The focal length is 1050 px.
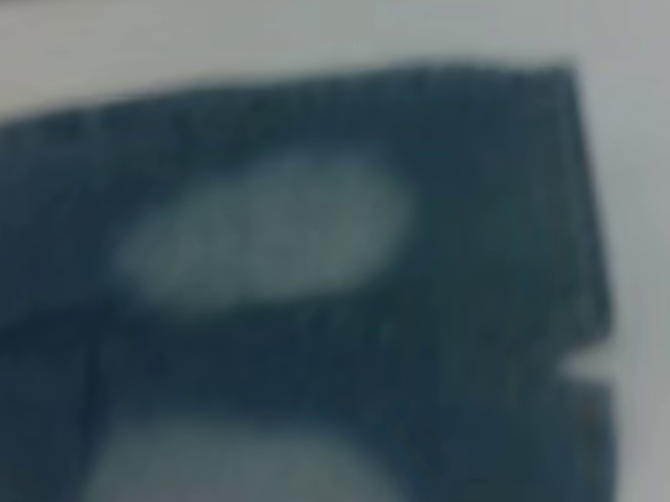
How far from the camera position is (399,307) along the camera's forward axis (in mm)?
498

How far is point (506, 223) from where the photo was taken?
1.684ft

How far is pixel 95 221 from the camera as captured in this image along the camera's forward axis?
1.910 ft

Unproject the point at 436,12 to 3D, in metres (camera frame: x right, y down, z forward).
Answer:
(0.060, -0.140, 0.626)

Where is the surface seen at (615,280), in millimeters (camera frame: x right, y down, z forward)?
(133, 14, 494)

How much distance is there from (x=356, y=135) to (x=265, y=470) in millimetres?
190

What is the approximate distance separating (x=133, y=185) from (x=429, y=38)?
189 millimetres

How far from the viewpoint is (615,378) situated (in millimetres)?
468

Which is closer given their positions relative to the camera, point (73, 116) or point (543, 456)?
point (543, 456)

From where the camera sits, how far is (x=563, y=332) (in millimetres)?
478

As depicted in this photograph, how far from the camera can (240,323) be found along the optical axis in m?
0.515

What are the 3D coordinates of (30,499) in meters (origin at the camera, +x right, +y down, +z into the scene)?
(-0.143, 0.117, 0.497)

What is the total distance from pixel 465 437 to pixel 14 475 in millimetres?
217

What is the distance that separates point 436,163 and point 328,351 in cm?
11.8

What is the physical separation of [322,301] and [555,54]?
200 millimetres

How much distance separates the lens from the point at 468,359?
47.7 centimetres

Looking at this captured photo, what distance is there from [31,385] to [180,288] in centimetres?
8.8

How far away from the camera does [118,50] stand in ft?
2.177

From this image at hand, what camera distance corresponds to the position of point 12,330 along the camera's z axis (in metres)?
0.556
